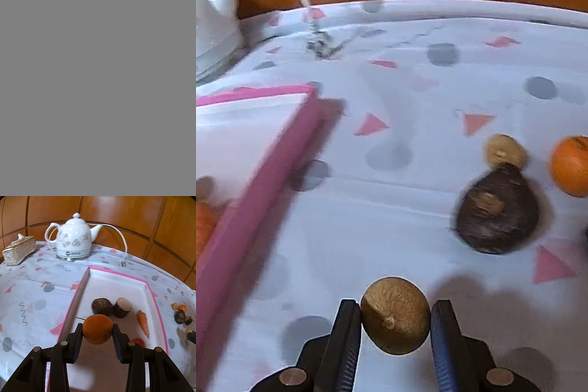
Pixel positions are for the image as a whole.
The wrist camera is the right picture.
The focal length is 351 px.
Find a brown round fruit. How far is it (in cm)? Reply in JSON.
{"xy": [395, 314], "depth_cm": 11.8}
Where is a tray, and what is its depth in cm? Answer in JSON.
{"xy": [243, 229], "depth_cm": 19.9}
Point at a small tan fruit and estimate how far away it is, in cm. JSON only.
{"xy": [506, 150], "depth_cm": 21.3}
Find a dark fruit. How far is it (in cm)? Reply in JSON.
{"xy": [495, 212], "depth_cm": 17.5}
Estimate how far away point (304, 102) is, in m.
0.25
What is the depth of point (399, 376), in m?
0.15
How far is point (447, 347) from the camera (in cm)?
9.2
